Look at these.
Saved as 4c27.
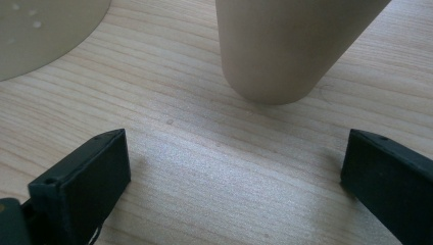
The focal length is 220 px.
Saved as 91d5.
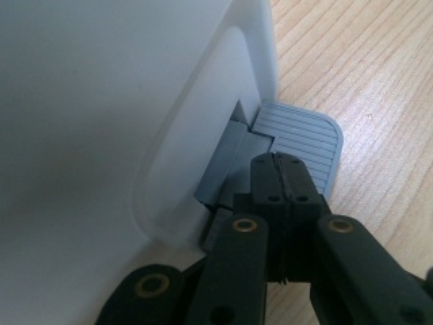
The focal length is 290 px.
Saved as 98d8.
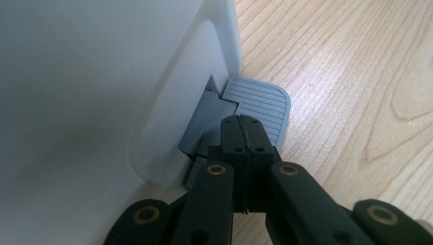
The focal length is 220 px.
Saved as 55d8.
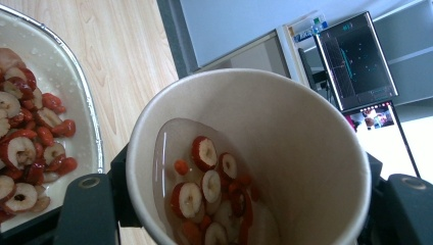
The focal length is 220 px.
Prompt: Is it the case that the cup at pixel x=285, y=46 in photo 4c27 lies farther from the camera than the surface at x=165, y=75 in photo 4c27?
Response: No

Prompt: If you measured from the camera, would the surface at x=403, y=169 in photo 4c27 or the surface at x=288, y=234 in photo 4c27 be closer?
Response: The surface at x=403, y=169 in photo 4c27

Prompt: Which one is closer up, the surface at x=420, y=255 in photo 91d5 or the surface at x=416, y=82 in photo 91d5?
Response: The surface at x=420, y=255 in photo 91d5

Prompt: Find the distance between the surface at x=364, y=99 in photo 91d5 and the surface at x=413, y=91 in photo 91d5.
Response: 0.8 inches

